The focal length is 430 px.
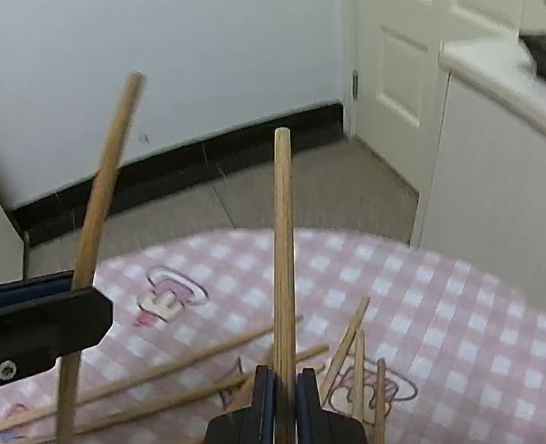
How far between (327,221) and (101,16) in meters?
0.992

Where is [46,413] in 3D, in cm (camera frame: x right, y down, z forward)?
(-14.9, 12.0, 23.5)

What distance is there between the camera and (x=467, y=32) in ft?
3.206

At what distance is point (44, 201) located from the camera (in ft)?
4.868

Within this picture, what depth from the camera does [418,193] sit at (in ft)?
4.784

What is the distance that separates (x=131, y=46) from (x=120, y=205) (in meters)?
0.578

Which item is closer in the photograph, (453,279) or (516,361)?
(516,361)

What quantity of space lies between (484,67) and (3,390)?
20.93 inches

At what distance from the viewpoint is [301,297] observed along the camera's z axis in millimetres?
290

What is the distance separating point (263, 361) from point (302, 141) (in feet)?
5.035

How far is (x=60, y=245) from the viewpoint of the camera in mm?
1453

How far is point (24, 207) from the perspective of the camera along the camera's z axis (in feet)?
4.790

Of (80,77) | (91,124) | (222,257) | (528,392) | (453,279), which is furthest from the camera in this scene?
(91,124)

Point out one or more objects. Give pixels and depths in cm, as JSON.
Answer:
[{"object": "pink checked tablecloth", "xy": [459, 335], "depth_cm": 25.5}]

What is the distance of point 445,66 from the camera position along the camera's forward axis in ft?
1.488

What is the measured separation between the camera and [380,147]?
1599 mm

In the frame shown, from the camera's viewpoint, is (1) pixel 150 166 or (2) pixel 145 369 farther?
(1) pixel 150 166

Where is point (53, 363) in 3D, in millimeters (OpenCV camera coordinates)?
(-55, 34, 95)
